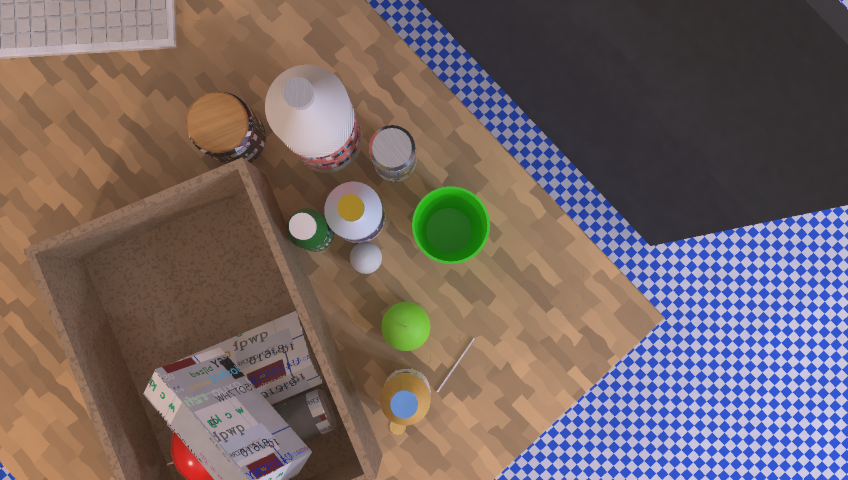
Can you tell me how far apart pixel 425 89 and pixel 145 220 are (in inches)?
15.00

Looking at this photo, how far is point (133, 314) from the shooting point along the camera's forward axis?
133.3cm

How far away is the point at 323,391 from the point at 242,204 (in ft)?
0.83

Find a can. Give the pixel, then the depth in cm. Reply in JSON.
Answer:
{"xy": [393, 153], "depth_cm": 121.0}

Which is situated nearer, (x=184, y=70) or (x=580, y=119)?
(x=184, y=70)

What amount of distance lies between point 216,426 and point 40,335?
33.1 centimetres

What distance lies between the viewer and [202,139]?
1.22m

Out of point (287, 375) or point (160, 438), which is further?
point (160, 438)

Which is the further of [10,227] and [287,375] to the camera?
[10,227]

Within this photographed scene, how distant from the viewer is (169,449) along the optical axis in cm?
132.4

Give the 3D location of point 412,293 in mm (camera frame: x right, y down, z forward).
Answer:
(-14, 67, 1336)

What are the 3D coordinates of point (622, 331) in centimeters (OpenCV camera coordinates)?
(24.8, 11.4, 133.3)

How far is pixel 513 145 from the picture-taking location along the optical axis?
2142 millimetres

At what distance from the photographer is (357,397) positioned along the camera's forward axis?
1.31m

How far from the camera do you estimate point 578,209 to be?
2.13m

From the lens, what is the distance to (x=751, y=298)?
2126mm

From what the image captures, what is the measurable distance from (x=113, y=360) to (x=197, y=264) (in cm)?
15.4

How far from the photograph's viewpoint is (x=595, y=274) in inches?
52.62
